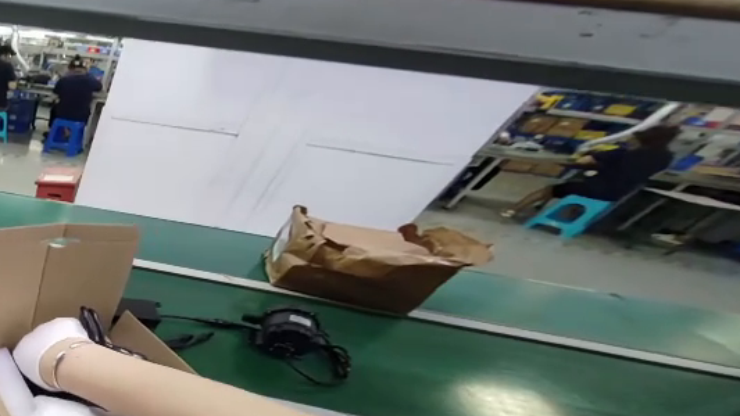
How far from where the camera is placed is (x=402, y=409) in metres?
0.797

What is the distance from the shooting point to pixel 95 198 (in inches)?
74.22

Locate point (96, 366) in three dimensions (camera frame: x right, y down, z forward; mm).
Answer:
(-139, 136, 273)

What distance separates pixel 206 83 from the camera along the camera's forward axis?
183.7cm

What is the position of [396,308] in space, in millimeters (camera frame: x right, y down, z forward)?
(91, 260, 1161)

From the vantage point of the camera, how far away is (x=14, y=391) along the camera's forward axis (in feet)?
0.942

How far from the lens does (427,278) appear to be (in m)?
1.159

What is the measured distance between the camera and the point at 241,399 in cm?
27.4

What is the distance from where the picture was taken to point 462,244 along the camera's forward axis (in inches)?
51.33

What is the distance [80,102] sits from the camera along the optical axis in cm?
452.3

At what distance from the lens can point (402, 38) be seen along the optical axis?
490 millimetres
